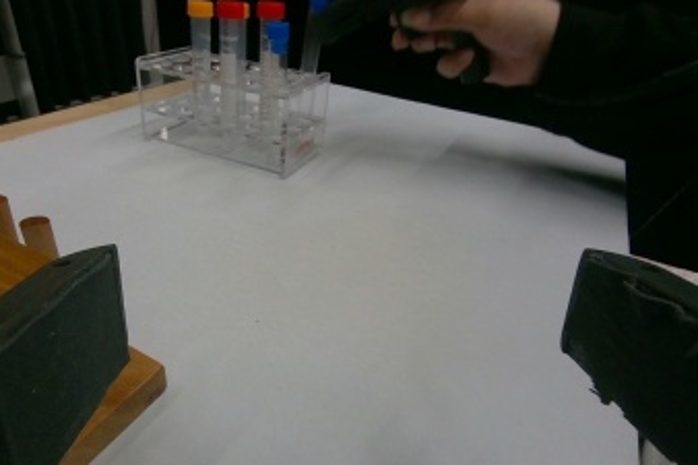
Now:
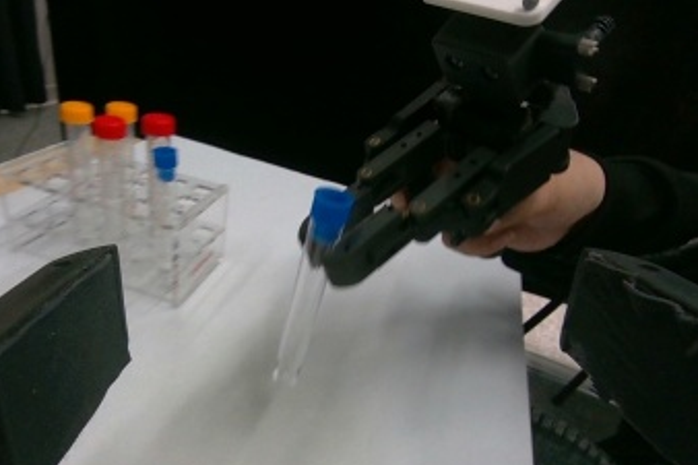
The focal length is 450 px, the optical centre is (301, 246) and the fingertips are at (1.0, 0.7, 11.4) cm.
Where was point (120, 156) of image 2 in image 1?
[239, 34]
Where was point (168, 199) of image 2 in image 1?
[280, 70]
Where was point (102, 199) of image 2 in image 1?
[221, 79]
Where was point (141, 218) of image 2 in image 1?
[255, 93]
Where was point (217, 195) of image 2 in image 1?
[319, 81]
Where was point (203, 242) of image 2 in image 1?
[307, 125]
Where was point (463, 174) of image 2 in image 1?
out of view
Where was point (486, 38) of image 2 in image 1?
out of view
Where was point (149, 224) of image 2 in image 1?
[263, 96]
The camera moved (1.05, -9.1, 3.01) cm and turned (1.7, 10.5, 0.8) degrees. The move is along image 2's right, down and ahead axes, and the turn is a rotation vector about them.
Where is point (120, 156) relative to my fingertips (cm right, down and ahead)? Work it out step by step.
Same point in image 1: (239, 34)
Lens distortion: small
Without the rotation = (239, 34) rotated by (-1.7, -10.5, -0.8) degrees = (150, 43)
Shift in y = 43 - 156 = -113 px
Pixels from centre = 43 - 246 = -203 px
Depth = (focal length * move down - pixels from centre * move ahead) / shift = (450 * (-9.1) - (-203) * 3.01) / (-113) = (-4095 - (-611.03)) / (-113) = -3483.97 / (-113) = 30.8 cm
Right of the camera = (x - centre x) * depth / focal length = (120 - 301) * 30.8 / 450 = -12.4 cm
Down from the camera = (y - centre y) * depth / focal length = (156 - 246) * 30.8 / 450 = -6.2 cm
Offset = (right, down, depth) - fingertips = (-12.4, -6.2, 30.8) - (1.0, 0.7, 11.4) = (-13.4, -6.9, 19.4) cm
Would the fingertips close on that exact spot? no
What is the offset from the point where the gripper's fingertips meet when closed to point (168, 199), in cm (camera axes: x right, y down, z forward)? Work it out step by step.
Same point in image 1: (280, 70)
Lens distortion: small
Without the rotation = (280, 70) rotated by (-1.7, -10.5, -0.8) degrees = (194, 82)
Shift in y = 82 - 199 = -117 px
Pixels from centre = 82 - 246 = -164 px
Depth = (focal length * move down - pixels from centre * move ahead) / shift = (450 * (-9.1) - (-164) * 3.01) / (-117) = (-4095 - (-493.64)) / (-117) = -3601.36 / (-117) = 30.8 cm
Right of the camera = (x - centre x) * depth / focal length = (168 - 301) * 30.8 / 450 = -9.1 cm
Down from the camera = (y - centre y) * depth / focal length = (199 - 246) * 30.8 / 450 = -3.2 cm
Offset = (right, down, depth) - fingertips = (-9.1, -3.2, 30.8) - (1.0, 0.7, 11.4) = (-10.1, -3.9, 19.4) cm
Would the fingertips close on that exact spot? no
